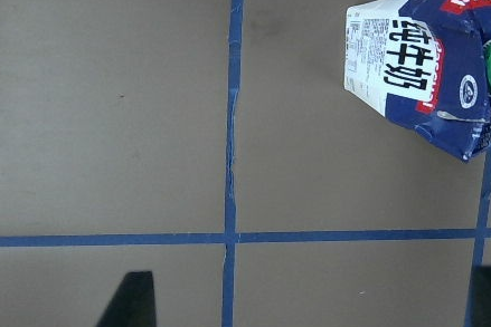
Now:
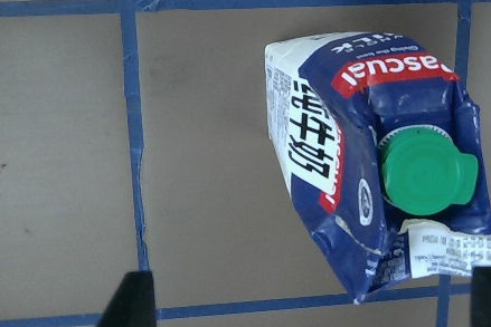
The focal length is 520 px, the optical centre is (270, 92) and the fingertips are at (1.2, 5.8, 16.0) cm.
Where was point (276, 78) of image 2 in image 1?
[367, 26]
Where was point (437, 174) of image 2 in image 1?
out of view
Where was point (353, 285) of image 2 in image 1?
[461, 147]
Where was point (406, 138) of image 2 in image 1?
out of view
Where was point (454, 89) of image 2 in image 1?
out of view
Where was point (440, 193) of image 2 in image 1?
out of view
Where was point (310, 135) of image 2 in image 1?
[408, 60]
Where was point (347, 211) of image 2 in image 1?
[447, 105]
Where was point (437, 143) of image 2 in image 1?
out of view
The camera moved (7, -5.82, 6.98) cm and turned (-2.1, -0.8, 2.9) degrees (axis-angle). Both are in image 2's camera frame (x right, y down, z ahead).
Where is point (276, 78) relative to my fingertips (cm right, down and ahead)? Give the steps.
Same point in image 1: (367, 26)
Lens distortion: small
Corrected for the turn = (367, 26) rotated by (2.1, 0.8, -2.9) degrees = (371, 1)
Parallax in x = 371 − 276 = 95 px
Pixels from centre = 371 − 270 = 101 px
Depth = (focal length × move right − pixels from centre × move ahead) ÷ parallax = (520 × 7 − 101 × 6.98) ÷ 95 = (3640 − 704.98) ÷ 95 = 2935.02 ÷ 95 = 30.9 cm
Right of the camera = (x − centre x) × depth ÷ focal length = (276 − 270) × 30.9 ÷ 520 = 0.4 cm
Down from the camera = (y − centre y) × depth ÷ focal length = (78 − 92) × 30.9 ÷ 520 = -0.8 cm
Offset = (right, down, depth) − fingertips = (0.4, -0.8, 30.9) − (1.2, 5.8, 16.0) = (-0.8, -6.6, 14.9) cm
If I closed now, would that point be between the fingertips? no
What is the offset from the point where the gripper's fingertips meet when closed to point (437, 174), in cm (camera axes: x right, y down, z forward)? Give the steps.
Same point in image 1: out of view, so can't triangulate
Estimated depth ≈ 18.9 cm
Right of the camera = (x − centre x) × depth ÷ focal length = (437 − 270) × 18.9 ÷ 520 = 6.1 cm
Down from the camera = (y − centre y) × depth ÷ focal length = (174 − 92) × 18.9 ÷ 520 = 3.0 cm
Offset = (right, down, depth) − fingertips = (6.1, 3.0, 18.9) − (1.2, 5.8, 16.0) = (4.9, -2.8, 2.9) cm
If I closed now, would that point be between the fingertips? no
